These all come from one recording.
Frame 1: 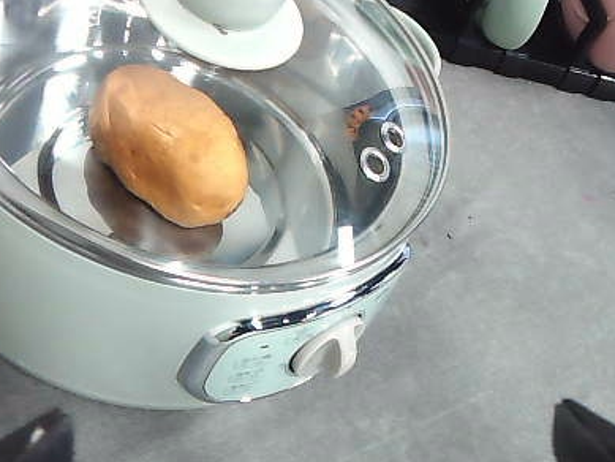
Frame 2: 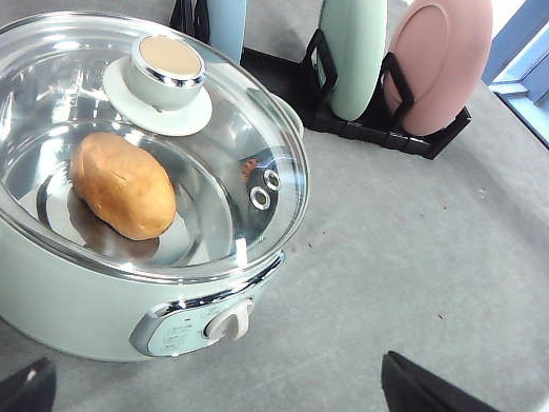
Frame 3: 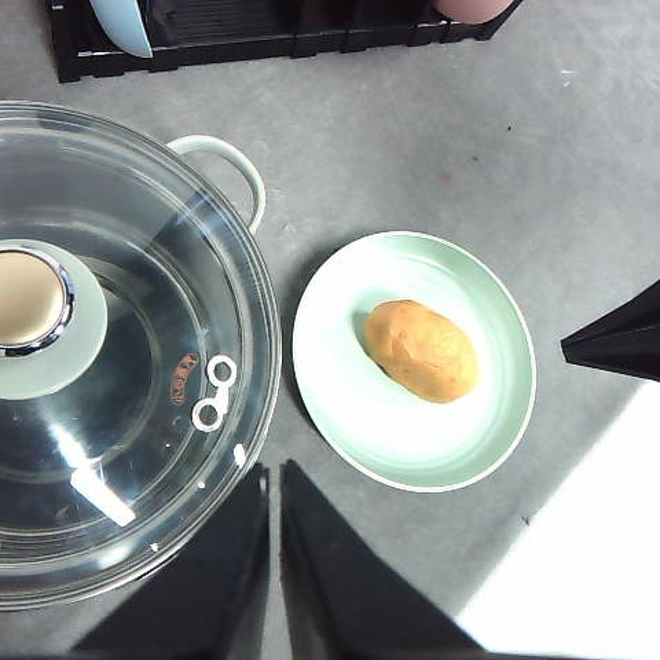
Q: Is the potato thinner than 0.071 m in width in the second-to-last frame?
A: no
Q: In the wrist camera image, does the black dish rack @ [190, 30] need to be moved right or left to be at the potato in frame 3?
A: right
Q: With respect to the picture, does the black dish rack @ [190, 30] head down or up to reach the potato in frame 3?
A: down
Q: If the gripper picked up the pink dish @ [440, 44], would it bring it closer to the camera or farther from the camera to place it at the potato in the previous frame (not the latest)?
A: closer
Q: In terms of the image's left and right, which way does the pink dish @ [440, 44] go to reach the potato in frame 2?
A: left
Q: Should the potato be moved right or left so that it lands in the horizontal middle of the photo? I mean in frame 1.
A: right
